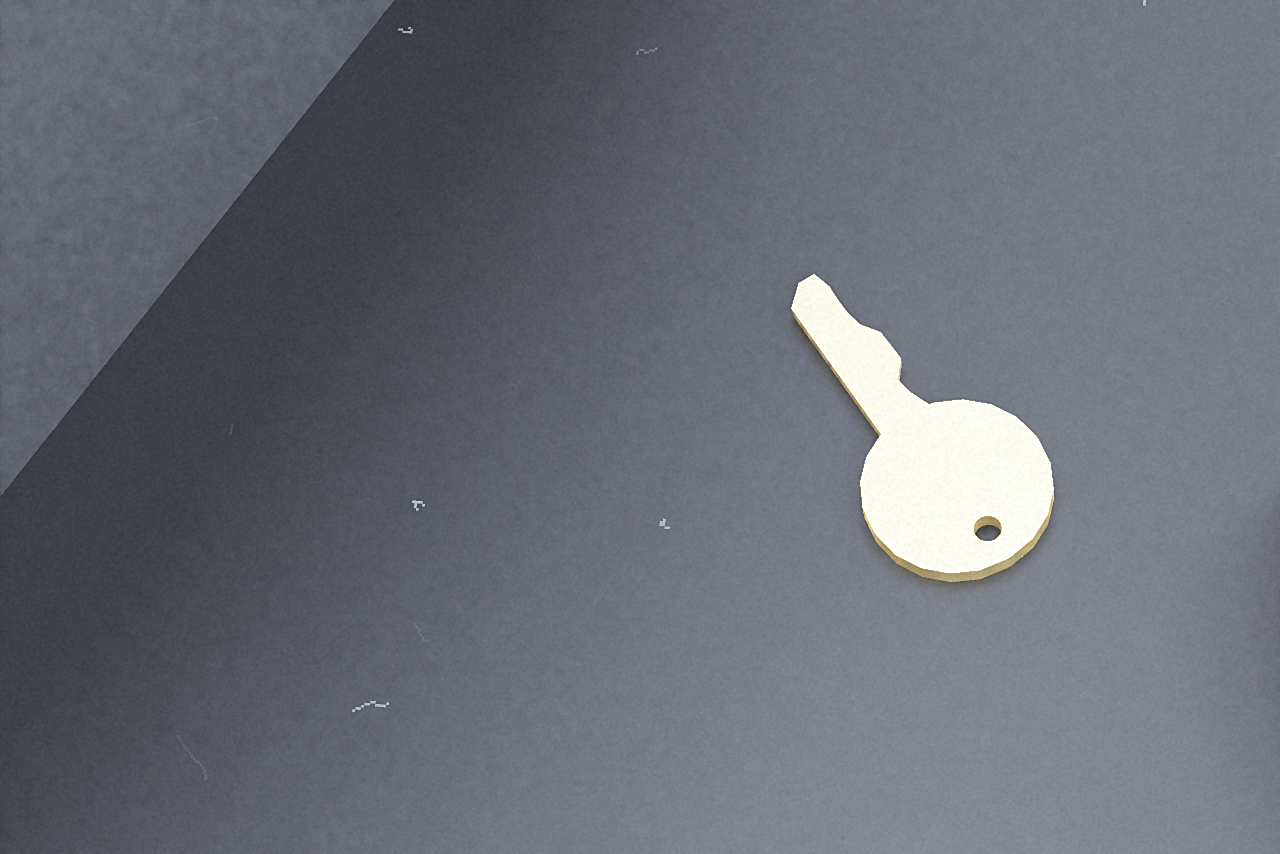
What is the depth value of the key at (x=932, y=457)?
50.2cm
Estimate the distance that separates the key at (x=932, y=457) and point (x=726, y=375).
3.4cm
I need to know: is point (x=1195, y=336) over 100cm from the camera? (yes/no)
no
